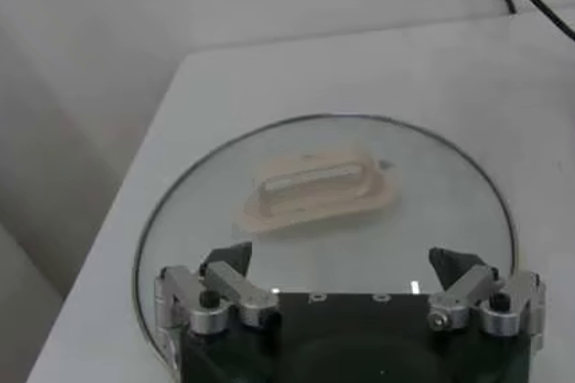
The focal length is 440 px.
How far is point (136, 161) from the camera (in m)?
0.440
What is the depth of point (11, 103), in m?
0.642
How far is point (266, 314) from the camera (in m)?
0.147
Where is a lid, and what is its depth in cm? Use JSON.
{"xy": [367, 194], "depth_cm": 31.2}
